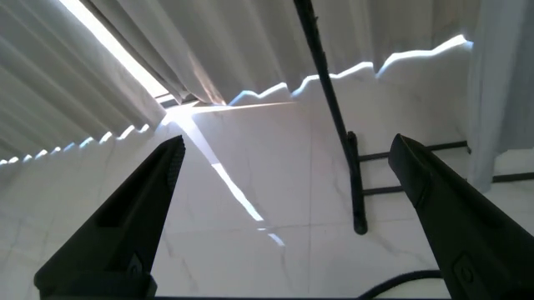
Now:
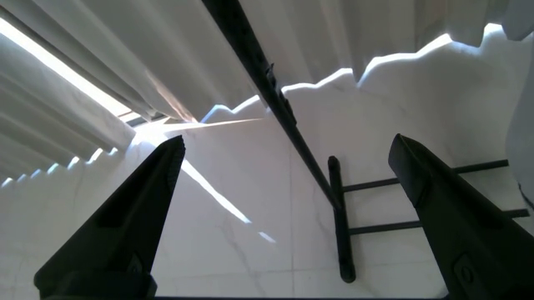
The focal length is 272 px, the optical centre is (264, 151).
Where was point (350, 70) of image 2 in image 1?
[371, 63]
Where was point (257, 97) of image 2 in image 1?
[283, 84]
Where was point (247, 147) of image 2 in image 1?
[271, 126]
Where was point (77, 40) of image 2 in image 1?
[132, 20]
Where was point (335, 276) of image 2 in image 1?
[348, 229]
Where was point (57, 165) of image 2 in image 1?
[91, 139]
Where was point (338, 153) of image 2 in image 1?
[355, 130]
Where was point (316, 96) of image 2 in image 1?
[338, 84]
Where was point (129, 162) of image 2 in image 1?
[157, 140]
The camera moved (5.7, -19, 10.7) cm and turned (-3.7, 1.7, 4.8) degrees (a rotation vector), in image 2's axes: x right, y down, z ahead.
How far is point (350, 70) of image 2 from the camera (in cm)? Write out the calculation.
Match in image 1: (371, 63)
Lens distortion: small
With the camera's turn undone = (371, 63) rotated by (3.7, -1.7, -4.8) degrees = (356, 36)
Shift in y = 36 - 70 = -34 px
Pixels from centre = 36 - 151 = -115 px
Depth = (focal length * move down - pixels from centre * move ahead) / shift = (272 * (-19) - (-115) * 10.7) / (-34) = (-5168 - (-1230.5)) / (-34) = -3937.5 / (-34) = 115.8 cm
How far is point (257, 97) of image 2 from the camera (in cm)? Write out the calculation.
Match in image 1: (283, 84)
Lens distortion: small
With the camera's turn undone = (283, 84) rotated by (3.7, -1.7, -4.8) degrees = (269, 64)
Shift in y = 64 - 97 = -33 px
Pixels from centre = 64 - 151 = -87 px
Depth = (focal length * move down - pixels from centre * move ahead) / shift = (272 * (-19) - (-87) * 10.7) / (-33) = (-5168 - (-930.9)) / (-33) = -4237.1 / (-33) = 128.4 cm
